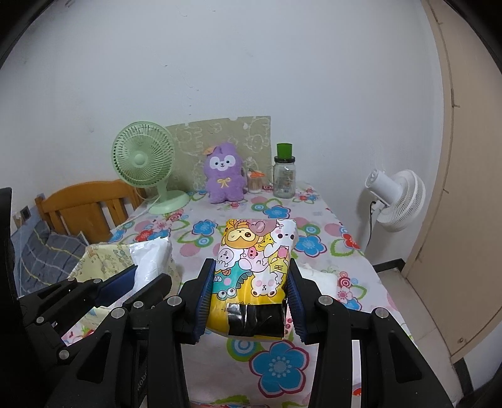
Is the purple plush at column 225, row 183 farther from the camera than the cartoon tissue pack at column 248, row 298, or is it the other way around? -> The purple plush is farther.
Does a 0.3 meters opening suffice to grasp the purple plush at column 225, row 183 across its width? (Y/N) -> Y
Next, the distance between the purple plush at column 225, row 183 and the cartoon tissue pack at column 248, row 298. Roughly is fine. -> Estimated: 57 centimeters.
